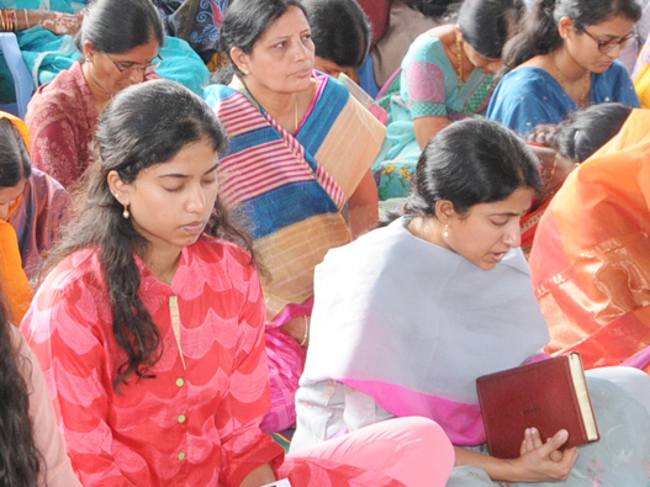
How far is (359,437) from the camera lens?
302 cm

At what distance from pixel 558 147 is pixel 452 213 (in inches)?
42.7

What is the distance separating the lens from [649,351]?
148 inches

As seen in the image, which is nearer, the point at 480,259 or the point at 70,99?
the point at 480,259

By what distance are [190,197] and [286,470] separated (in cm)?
63

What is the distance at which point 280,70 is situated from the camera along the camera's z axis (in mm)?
4104

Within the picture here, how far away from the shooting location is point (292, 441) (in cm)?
335

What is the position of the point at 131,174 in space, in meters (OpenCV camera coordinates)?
(-0.38, -0.13, 2.78)

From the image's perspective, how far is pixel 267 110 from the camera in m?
4.21

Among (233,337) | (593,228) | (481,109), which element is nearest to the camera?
(233,337)

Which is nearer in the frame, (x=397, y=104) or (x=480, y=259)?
(x=480, y=259)

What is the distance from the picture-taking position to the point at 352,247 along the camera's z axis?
335cm

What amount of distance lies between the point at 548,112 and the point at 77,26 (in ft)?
5.48

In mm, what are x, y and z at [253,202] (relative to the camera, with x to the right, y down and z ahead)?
(-208, -118, 4143)

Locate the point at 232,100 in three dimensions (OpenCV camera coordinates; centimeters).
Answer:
(-27, -42, 416)

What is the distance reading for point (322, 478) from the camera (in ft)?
9.72

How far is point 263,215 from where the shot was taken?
4.15 meters

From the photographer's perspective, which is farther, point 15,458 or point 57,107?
point 57,107

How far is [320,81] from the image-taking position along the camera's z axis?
14.2 feet

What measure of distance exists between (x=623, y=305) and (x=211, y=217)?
1.31m

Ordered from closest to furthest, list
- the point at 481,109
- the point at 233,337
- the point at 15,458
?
the point at 15,458, the point at 233,337, the point at 481,109

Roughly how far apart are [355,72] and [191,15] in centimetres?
66

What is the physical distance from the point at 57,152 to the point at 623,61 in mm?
2756
